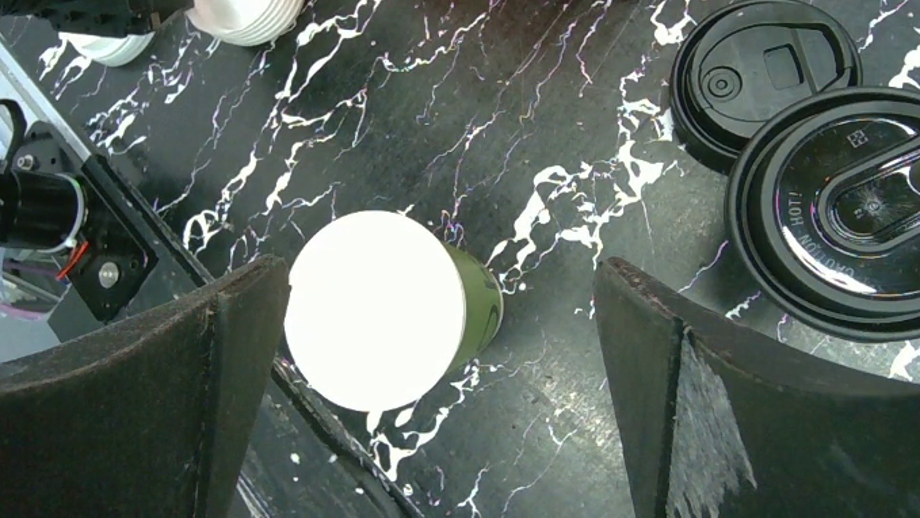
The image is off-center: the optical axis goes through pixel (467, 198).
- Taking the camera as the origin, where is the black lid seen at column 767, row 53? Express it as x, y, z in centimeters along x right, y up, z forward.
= (14.8, 7.1, 28.8)
